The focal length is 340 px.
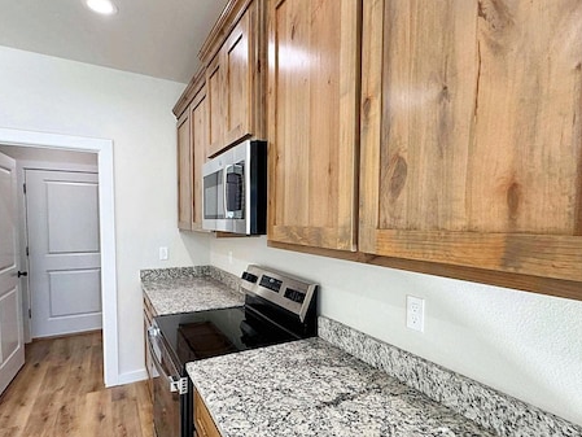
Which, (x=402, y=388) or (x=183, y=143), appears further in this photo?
(x=183, y=143)

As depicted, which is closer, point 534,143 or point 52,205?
point 534,143

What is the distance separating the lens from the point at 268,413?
0.90 meters

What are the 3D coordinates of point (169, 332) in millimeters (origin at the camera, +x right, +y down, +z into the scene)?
(-583, 552, 1595)

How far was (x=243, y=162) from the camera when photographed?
1.38 metres

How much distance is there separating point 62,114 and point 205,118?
1.38 metres

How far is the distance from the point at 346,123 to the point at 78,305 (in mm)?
4568

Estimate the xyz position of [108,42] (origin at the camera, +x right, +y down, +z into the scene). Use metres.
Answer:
(-1.23, -1.18, 2.37)

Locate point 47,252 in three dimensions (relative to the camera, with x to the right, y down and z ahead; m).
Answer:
(-2.92, 0.42, 4.08)

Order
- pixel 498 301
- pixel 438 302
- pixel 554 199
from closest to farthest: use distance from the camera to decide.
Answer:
pixel 554 199 → pixel 498 301 → pixel 438 302

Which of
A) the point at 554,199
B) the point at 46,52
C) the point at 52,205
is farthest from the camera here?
the point at 52,205

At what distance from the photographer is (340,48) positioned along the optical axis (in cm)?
92

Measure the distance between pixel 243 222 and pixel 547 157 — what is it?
3.47 feet

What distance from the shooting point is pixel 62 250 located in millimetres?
4163

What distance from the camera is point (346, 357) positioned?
1280 mm

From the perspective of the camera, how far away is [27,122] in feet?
8.42

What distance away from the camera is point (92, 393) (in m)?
2.72

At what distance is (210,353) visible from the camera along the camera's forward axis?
1.34 metres

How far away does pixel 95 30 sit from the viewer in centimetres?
223

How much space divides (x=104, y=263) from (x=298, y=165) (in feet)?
7.79

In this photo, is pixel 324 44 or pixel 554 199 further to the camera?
pixel 324 44

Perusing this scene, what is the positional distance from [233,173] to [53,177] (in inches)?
148

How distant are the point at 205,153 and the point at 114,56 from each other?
3.94 ft
